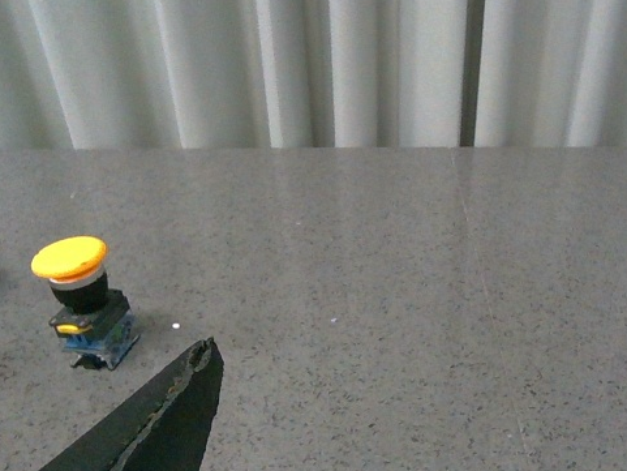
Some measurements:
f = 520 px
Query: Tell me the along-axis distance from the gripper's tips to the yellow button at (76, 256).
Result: About 17.3 centimeters along the axis.
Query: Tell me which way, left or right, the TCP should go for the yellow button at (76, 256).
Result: Left!
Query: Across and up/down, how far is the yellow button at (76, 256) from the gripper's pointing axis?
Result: It's 17.8 centimeters to the left and 8.8 centimeters down.
